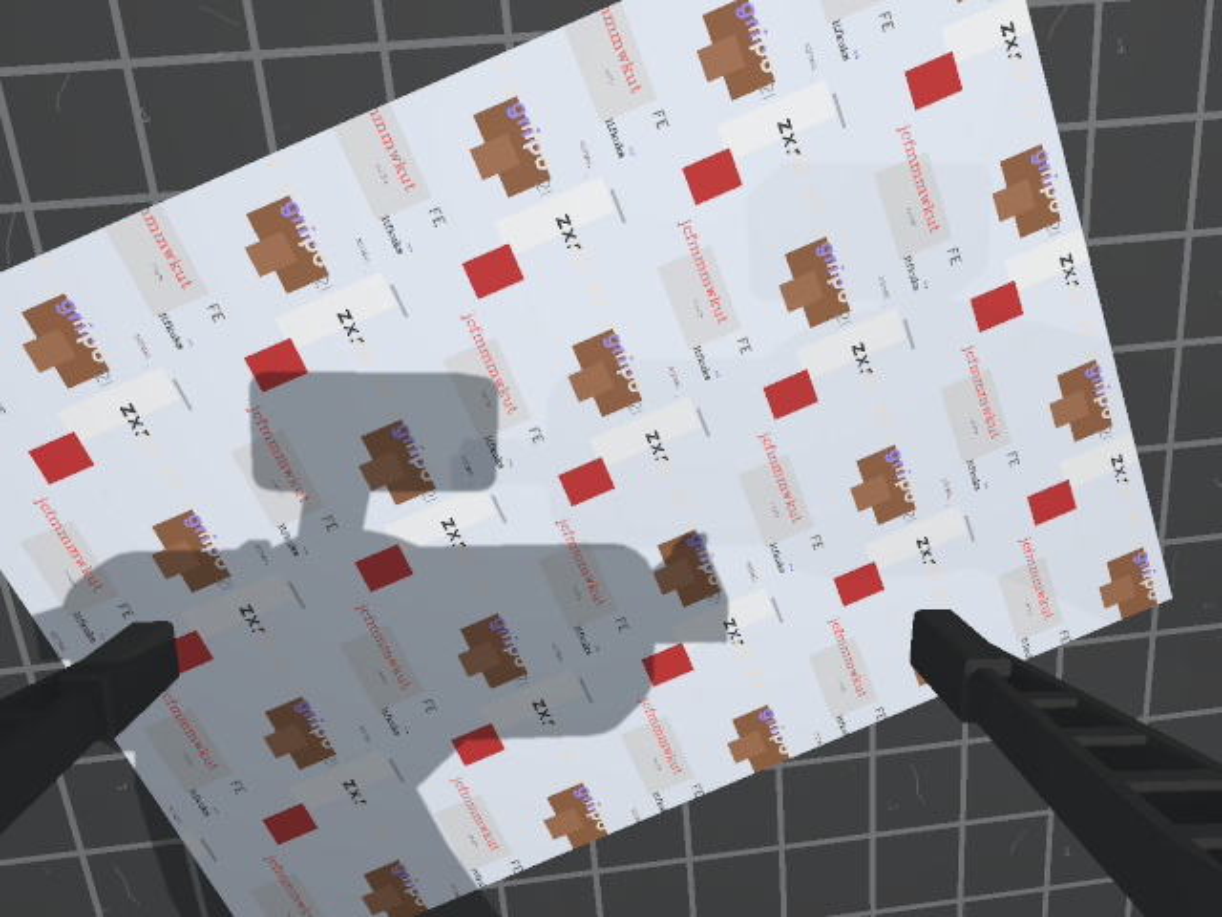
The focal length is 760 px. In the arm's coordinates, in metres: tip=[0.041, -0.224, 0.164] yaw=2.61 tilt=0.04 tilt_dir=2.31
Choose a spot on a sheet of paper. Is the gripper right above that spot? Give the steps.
Sheet of paper: at (573, 436)
Where the gripper would land: (549, 476)
Offset right in the picture ≈ 0.006 m
Offset up in the picture ≈ 0.011 m
Picture right, in the arm's axes = (cos(yaw), sin(yaw)) = (cos(2.61), sin(2.61)) = (-0.862, 0.507)
Picture up, in the arm's axes = (-sin(yaw), cos(yaw)) = (-0.507, -0.862)
Move = offset right * picture right + offset up * picture up = 0.006 * (-0.862, 0.507) + 0.011 * (-0.507, -0.862) = (-0.011, -0.006) m
New position = tip + move = (0.041, -0.224) + (-0.011, -0.006) = (0.030, -0.230) m
Length of the move = sqrt((-0.011)^2 + (-0.006)^2) = 0.013 m
Lined up (within 0.02 m)? 0.013 < 0.02, so yes
